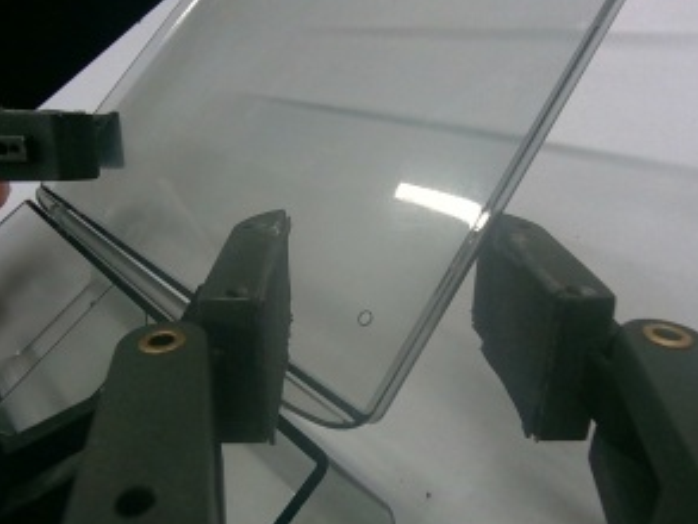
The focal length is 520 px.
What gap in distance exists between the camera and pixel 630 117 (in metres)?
0.16

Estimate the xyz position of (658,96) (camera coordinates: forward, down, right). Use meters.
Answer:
(0.159, -0.051, 0.096)

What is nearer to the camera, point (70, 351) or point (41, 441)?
point (41, 441)

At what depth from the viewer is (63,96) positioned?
41.6 cm

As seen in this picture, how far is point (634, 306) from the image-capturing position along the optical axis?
0.12 meters

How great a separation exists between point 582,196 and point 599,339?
0.290 ft

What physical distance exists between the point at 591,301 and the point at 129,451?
60 mm

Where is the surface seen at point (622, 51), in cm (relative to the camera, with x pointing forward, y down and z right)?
(17.8, -7.3, 9.5)

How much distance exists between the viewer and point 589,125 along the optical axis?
164 mm

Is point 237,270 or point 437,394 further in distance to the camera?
point 437,394

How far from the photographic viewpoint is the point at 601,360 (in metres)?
0.07

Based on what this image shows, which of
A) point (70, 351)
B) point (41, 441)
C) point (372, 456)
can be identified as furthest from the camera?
point (70, 351)

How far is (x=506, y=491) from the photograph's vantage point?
0.11m

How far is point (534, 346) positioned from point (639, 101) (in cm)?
12.4

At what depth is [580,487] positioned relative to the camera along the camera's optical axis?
0.10m

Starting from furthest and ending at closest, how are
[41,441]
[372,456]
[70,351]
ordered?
[70,351]
[372,456]
[41,441]

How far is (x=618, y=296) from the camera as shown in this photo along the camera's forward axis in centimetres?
12.6

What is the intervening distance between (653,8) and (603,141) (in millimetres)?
70

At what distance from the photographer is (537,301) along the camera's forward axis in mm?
75

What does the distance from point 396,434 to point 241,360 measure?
6.7cm

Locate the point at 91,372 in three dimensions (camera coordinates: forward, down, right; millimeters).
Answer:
(188, 41, -94)

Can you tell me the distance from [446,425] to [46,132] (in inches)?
6.38
